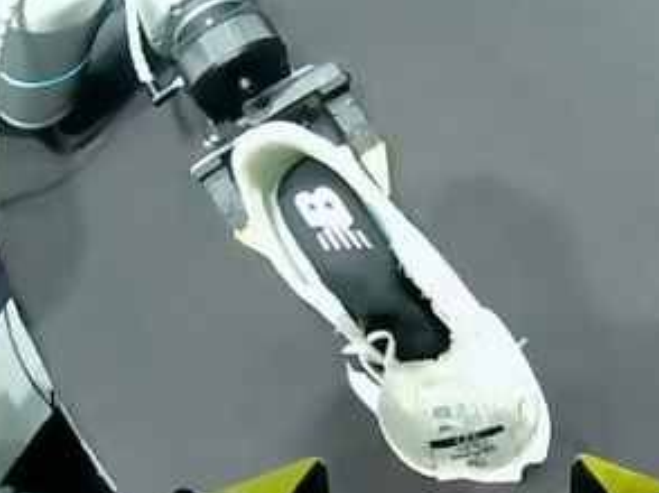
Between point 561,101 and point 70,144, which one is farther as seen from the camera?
point 70,144

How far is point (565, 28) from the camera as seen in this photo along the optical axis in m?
0.353

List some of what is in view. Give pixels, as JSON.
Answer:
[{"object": "sneaker", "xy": [451, 406]}]

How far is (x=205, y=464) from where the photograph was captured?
14.57 inches

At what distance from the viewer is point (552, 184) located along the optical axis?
33.9 cm

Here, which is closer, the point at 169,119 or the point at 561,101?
the point at 561,101

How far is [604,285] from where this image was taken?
0.320 m

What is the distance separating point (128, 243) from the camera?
0.412 meters

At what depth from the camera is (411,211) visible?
360 millimetres

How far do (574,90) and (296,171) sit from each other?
0.236m

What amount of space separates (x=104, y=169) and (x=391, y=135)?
280 millimetres

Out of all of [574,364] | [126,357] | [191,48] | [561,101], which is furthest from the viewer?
[126,357]

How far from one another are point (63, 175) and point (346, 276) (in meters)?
0.333

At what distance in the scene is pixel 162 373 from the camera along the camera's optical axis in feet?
1.273

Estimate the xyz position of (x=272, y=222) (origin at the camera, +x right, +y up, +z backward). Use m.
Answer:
(-0.039, 0.016, -0.318)

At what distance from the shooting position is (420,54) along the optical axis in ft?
1.238

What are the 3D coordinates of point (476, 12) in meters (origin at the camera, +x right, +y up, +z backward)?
(0.118, 0.212, -0.373)

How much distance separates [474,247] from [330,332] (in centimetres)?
12.7
